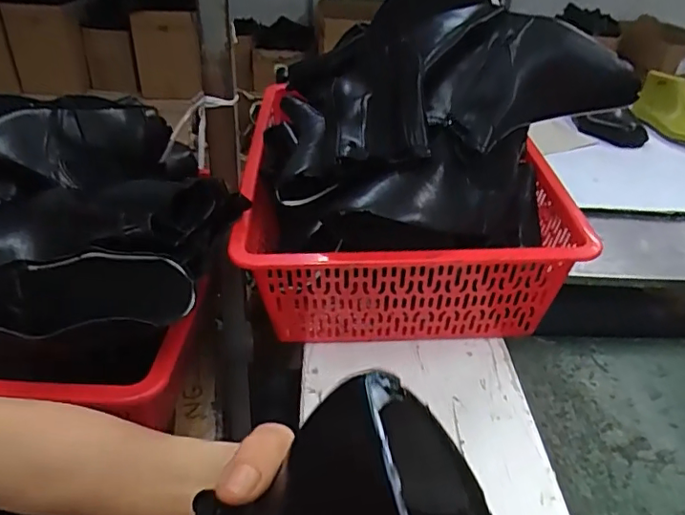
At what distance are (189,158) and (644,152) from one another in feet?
2.910

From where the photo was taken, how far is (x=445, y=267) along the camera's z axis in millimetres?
535

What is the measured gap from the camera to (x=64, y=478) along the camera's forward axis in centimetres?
34.7

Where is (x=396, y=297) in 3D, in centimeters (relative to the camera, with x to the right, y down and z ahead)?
(5.7, 4.2, 57.4)

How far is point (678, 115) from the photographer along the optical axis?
3.794ft

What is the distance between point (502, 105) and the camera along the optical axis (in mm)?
568

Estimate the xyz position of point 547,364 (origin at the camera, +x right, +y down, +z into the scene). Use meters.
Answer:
(0.253, 0.131, 0.667)

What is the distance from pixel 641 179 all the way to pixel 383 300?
0.706 m

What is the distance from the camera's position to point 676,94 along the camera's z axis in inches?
45.98

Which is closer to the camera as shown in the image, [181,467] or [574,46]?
[181,467]

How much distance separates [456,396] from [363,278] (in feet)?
0.523

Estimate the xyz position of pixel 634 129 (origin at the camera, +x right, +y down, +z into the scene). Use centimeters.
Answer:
(60.1, -26.3, 110.7)

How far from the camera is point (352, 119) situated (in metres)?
0.592

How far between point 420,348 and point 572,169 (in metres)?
0.547

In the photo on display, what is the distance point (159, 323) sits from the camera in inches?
18.81

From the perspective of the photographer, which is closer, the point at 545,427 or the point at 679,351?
the point at 545,427

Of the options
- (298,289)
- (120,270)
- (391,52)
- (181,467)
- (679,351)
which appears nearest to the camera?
(181,467)

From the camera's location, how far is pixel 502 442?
0.519 meters

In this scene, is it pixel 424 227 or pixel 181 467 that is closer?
pixel 181 467

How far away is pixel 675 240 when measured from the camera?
0.857m

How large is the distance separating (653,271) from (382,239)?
0.487 meters

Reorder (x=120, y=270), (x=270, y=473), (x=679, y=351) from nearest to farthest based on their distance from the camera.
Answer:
(x=270, y=473)
(x=120, y=270)
(x=679, y=351)

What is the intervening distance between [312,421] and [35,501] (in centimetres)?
24.4
